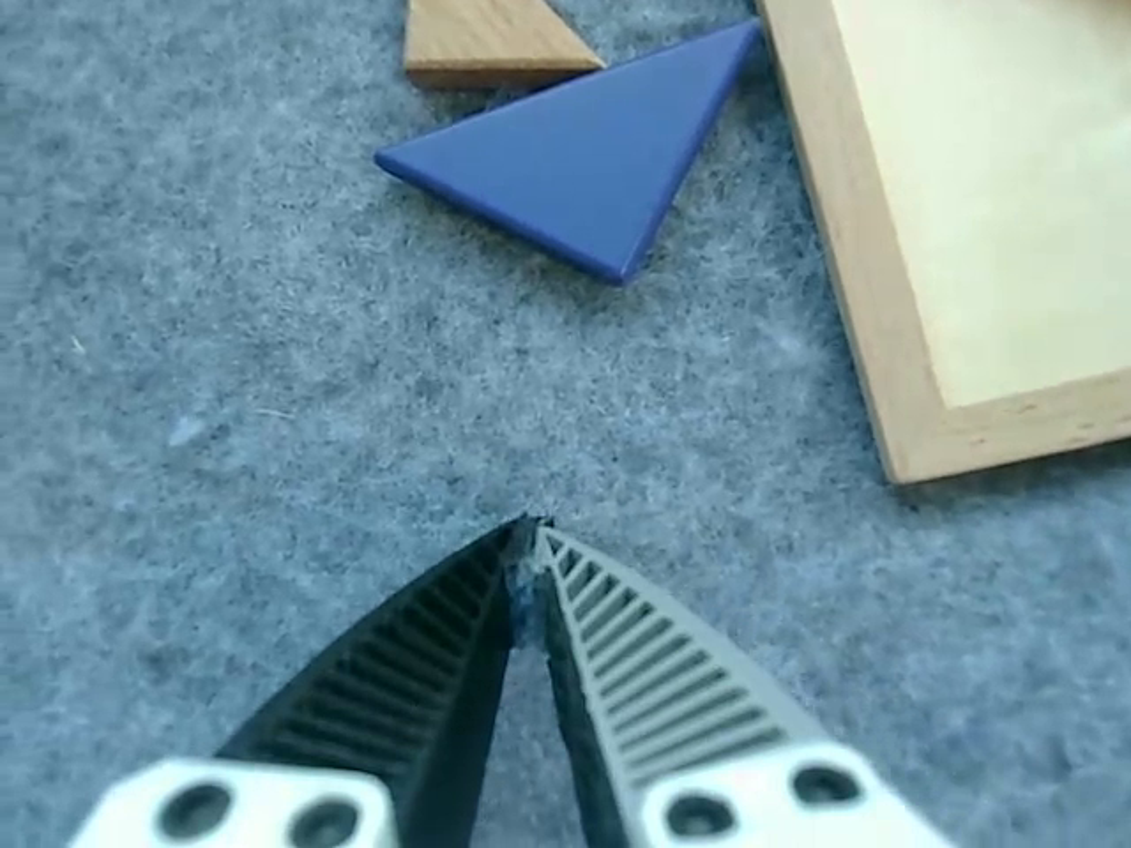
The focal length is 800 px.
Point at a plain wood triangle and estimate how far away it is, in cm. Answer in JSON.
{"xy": [485, 39], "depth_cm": 13.1}
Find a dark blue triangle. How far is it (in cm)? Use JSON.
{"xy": [582, 158], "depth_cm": 12.7}
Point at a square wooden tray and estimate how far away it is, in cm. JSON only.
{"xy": [854, 228], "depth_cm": 12.4}
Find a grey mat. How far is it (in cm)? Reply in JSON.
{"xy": [228, 355], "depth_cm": 14.1}
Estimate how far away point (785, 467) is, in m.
0.130
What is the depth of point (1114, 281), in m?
0.123
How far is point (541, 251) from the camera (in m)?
0.136
